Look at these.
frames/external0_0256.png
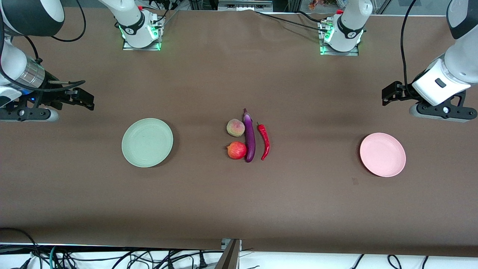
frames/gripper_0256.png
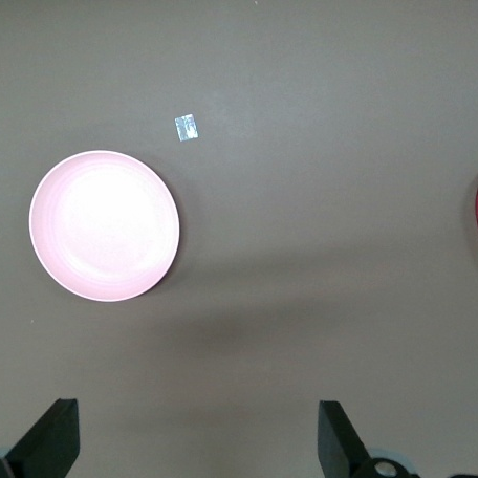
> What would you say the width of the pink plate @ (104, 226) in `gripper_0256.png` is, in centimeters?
19.5
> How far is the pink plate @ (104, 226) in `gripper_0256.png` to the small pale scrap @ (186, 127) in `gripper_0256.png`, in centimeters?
17.1
